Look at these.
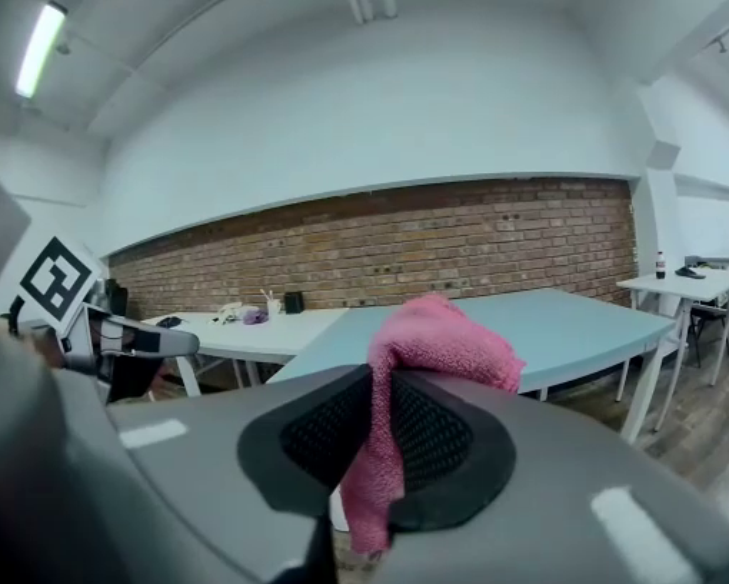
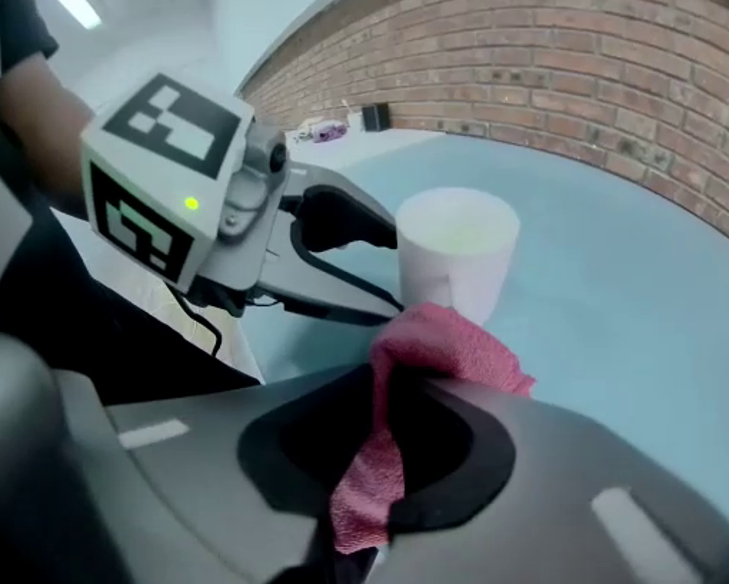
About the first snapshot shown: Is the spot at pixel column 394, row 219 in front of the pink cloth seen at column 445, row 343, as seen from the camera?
Nope.
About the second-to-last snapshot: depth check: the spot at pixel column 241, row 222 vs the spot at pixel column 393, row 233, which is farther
The spot at pixel column 241, row 222.
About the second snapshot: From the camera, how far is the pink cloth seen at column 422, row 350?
3.7 in.
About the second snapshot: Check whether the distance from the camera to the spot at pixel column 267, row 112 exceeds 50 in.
Yep.
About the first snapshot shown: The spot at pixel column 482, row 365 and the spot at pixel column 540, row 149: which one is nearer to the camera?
The spot at pixel column 482, row 365.
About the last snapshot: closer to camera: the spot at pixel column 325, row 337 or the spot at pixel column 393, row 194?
The spot at pixel column 325, row 337.
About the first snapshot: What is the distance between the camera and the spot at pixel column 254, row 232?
54.3 in.
